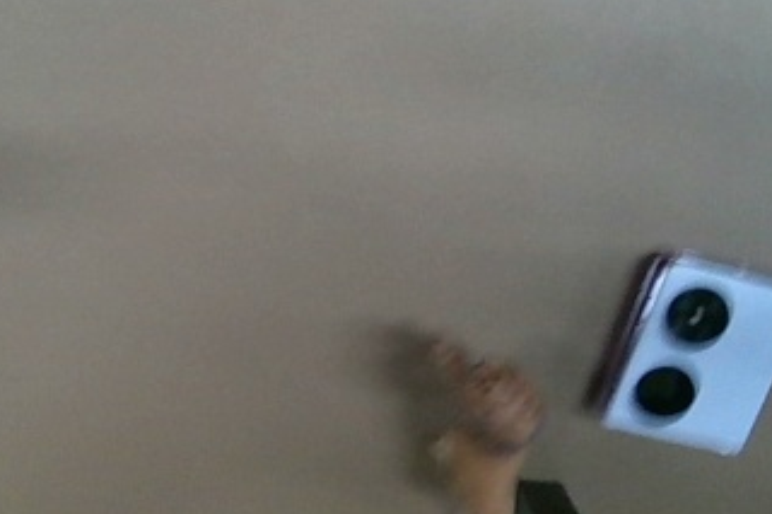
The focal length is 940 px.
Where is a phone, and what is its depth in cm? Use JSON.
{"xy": [703, 339], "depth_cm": 42.6}
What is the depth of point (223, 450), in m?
0.43
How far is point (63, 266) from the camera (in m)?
0.40
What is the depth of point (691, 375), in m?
0.43
